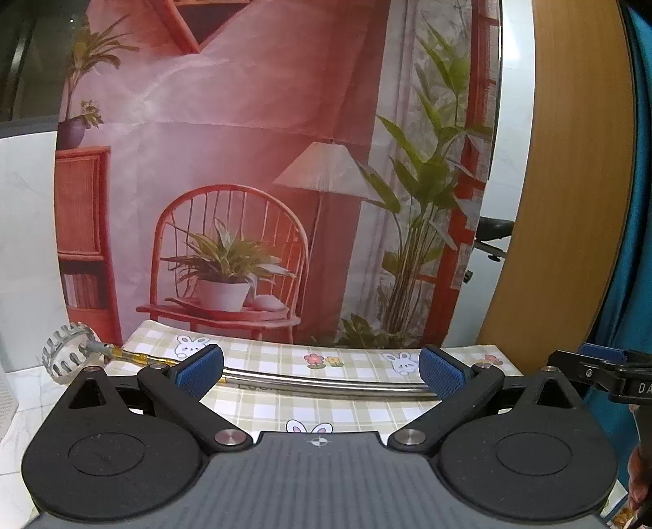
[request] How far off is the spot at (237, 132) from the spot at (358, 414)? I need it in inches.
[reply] 23.5 inches.
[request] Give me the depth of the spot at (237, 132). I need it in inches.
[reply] 23.1 inches.
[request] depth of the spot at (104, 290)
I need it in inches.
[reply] 24.8 inches.
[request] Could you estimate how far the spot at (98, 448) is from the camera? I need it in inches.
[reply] 1.7 inches.
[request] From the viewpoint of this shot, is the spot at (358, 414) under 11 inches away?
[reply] No.
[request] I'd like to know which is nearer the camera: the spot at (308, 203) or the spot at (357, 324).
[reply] The spot at (308, 203).
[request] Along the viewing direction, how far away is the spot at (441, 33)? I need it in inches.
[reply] 22.3 inches.
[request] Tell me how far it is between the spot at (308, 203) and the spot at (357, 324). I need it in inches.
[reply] 13.8 inches.
